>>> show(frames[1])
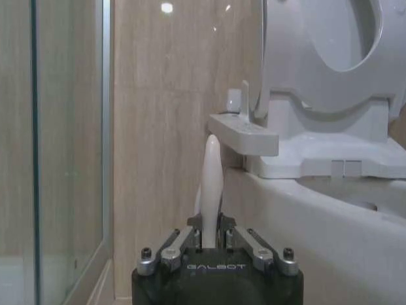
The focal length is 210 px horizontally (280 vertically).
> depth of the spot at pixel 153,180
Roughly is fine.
About 31 inches.
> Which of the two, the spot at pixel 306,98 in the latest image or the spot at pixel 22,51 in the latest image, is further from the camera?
The spot at pixel 306,98 in the latest image.
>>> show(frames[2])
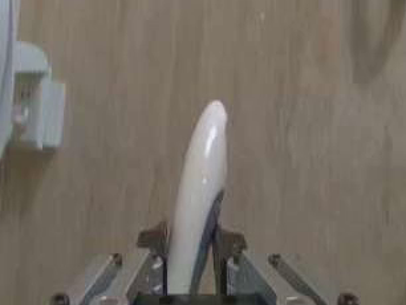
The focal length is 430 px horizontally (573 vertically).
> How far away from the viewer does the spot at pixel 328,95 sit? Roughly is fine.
About 22 inches.
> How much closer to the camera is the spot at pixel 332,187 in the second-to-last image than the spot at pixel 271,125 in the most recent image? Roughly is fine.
5 inches.
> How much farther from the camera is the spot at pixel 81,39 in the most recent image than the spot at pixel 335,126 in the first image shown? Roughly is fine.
9 inches.
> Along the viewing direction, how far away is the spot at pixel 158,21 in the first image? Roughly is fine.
About 31 inches.
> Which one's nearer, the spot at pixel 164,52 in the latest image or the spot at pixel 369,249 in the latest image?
The spot at pixel 369,249 in the latest image.
